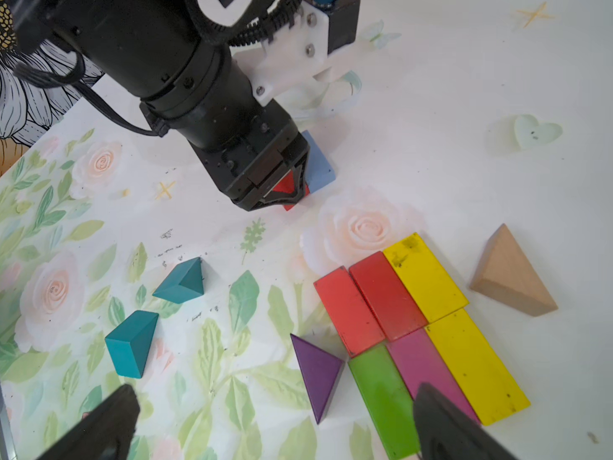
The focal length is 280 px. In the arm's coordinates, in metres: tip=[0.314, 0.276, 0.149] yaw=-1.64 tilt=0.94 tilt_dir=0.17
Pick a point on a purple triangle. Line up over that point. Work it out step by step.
Purple triangle: pixel (317, 373)
Where the gripper would land: (326, 385)
Gap right in the image: about -0.005 m
Gap up in the image: about 0.007 m
Image right, in the arm's axes = (cos(yaw), sin(yaw)) = (cos(-1.64), sin(-1.64)) = (-0.069, -0.998)
Image up, in the arm's axes = (-sin(yaw), cos(yaw)) = (0.998, -0.069)
Move = gap right * image right + gap up * image up = -0.005 * (-0.069, -0.998) + 0.007 * (0.998, -0.069) = (0.007, 0.005) m
New position = tip + move = (0.314, 0.276) + (0.007, 0.005) = (0.321, 0.281) m
Length of the move = sqrt(0.007^2 + 0.005^2) = 0.009 m
Lined up already (within 0.02 m)? 0.009 < 0.02, so yes
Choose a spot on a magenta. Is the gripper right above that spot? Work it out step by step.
Magenta: pixel (424, 363)
Where the gripper would land: (326, 385)
Gap right in the image: about 0.064 m
Gap up in the image: about 0.012 m
Image right, in the arm's axes = (cos(yaw), sin(yaw)) = (cos(-1.64), sin(-1.64)) = (-0.069, -0.998)
Image up, in the arm's axes = (-sin(yaw), cos(yaw)) = (0.998, -0.069)
Move = gap right * image right + gap up * image up = 0.064 * (-0.069, -0.998) + 0.012 * (0.998, -0.069) = (0.008, -0.065) m
New position = tip + move = (0.314, 0.276) + (0.008, -0.065) = (0.322, 0.211) m
Length of the move = sqrt(0.008^2 + (-0.065)^2) = 0.065 m
Lined up (within 0.02 m)? 0.065 >= 0.02, so no
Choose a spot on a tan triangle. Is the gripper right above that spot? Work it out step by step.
Tan triangle: pixel (510, 274)
Where the gripper would land: (326, 385)
Gap right in the image: about 0.123 m
Gap up in the image: about 0.062 m
Image right, in the arm's axes = (cos(yaw), sin(yaw)) = (cos(-1.64), sin(-1.64)) = (-0.069, -0.998)
Image up, in the arm's axes = (-sin(yaw), cos(yaw)) = (0.998, -0.069)
Move = gap right * image right + gap up * image up = 0.123 * (-0.069, -0.998) + 0.062 * (0.998, -0.069) = (0.053, -0.127) m
New position = tip + move = (0.314, 0.276) + (0.053, -0.127) = (0.367, 0.149) m
Length of the move = sqrt(0.053^2 + (-0.127)^2) = 0.138 m
Lined up (within 0.02 m)? 0.138 >= 0.02, so no
